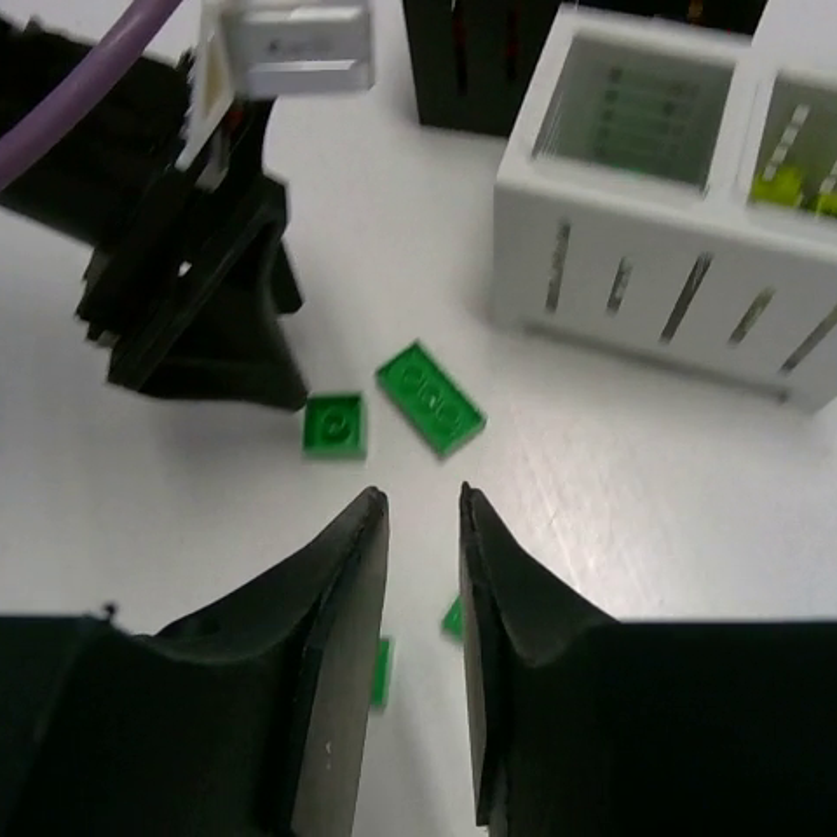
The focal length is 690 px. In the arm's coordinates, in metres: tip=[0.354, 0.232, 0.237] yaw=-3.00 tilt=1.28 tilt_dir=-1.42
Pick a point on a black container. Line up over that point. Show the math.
Black container: at (473, 47)
Spot straight below the gripper: (453, 621)
Offset right in the image ≈ 0.013 m
Offset up in the image ≈ 0.310 m
Image right, in the arm's axes = (cos(yaw), sin(yaw)) = (cos(-3.00), sin(-3.00)) = (-0.990, -0.141)
Image up, in the arm's axes = (-sin(yaw), cos(yaw)) = (0.141, -0.990)
Move = offset right * image right + offset up * image up = 0.013 * (-0.990, -0.141) + 0.310 * (0.141, -0.990) = (0.031, -0.309) m
Target = tip + move = (0.354, 0.232) + (0.031, -0.309) = (0.385, -0.077) m
Distance to move = sqrt(0.031^2 + (-0.309)^2) = 0.311 m
Lined up before the move (within 0.02 m)? 0.311 >= 0.02, so no
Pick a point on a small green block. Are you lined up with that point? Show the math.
Small green block: at (419, 387)
Spot straight below the gripper: (453, 621)
Offset right in the image ≈ -0.020 m
Offset up in the image ≈ 0.128 m
Image right, in the arm's axes = (cos(yaw), sin(yaw)) = (cos(-3.00), sin(-3.00)) = (-0.990, -0.141)
Image up, in the arm's axes = (-sin(yaw), cos(yaw)) = (0.141, -0.990)
Move = offset right * image right + offset up * image up = -0.020 * (-0.990, -0.141) + 0.128 * (0.141, -0.990) = (0.038, -0.124) m
Target = tip + move = (0.354, 0.232) + (0.038, -0.124) = (0.392, 0.108) m
Distance to move = sqrt(0.038^2 + (-0.124)^2) = 0.130 m
Lined up (within 0.02 m)? 0.130 >= 0.02, so no
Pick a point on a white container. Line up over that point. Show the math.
White container: at (635, 244)
Spot straight below the gripper: (453, 621)
Offset right in the image ≈ 0.082 m
Offset up in the image ≈ 0.145 m
Image right, in the arm's axes = (cos(yaw), sin(yaw)) = (cos(-3.00), sin(-3.00)) = (-0.990, -0.141)
Image up, in the arm's axes = (-sin(yaw), cos(yaw)) = (0.141, -0.990)
Move = offset right * image right + offset up * image up = 0.082 * (-0.990, -0.141) + 0.145 * (0.141, -0.990) = (-0.061, -0.155) m
Target = tip + move = (0.354, 0.232) + (-0.061, -0.155) = (0.293, 0.077) m
Distance to move = sqrt((-0.061)^2 + (-0.155)^2) = 0.167 m
Lined up before the move (within 0.02 m)? 0.167 >= 0.02, so no
